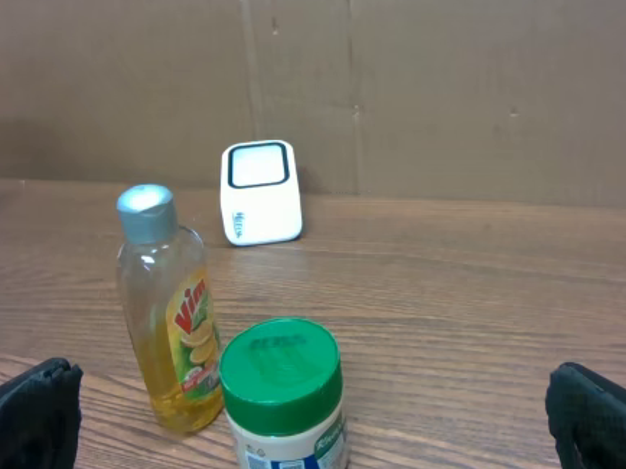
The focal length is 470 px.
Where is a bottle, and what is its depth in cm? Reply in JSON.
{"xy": [163, 287], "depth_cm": 27.1}
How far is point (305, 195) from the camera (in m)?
0.673
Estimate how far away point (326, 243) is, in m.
0.536
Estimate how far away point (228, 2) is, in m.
0.602
